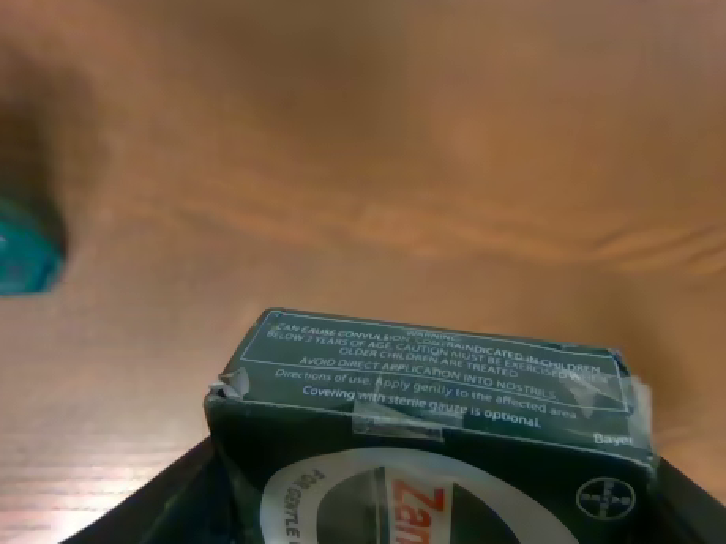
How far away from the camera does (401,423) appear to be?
0.067 meters

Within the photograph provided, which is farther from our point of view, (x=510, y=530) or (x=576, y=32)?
(x=576, y=32)

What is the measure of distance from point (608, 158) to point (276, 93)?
309mm

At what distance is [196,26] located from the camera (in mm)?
354

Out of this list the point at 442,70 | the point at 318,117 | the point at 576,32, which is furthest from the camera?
the point at 576,32

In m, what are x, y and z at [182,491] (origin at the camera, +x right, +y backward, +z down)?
(-0.025, -0.073, 0.030)

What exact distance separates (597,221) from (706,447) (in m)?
0.264

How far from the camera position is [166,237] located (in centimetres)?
34.1

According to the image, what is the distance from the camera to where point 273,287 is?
360 millimetres

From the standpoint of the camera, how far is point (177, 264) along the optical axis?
342mm

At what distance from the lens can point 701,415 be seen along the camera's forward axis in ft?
1.607

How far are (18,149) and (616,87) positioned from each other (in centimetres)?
48.6

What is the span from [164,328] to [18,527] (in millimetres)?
133

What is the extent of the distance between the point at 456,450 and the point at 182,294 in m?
0.303

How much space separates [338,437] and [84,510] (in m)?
0.318

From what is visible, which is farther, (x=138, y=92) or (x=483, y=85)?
(x=483, y=85)

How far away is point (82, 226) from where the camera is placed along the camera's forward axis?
32.6cm

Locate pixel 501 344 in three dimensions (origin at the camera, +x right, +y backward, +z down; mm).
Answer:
(22, -80, 12)

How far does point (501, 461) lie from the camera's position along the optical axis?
0.217 ft

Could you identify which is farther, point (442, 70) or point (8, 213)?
point (442, 70)

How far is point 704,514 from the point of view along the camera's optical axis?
5.9 cm

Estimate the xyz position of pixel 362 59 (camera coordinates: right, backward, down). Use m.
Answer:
(0.000, -0.391, -0.162)

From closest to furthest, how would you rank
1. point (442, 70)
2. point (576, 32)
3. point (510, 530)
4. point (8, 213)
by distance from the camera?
point (510, 530) → point (8, 213) → point (442, 70) → point (576, 32)
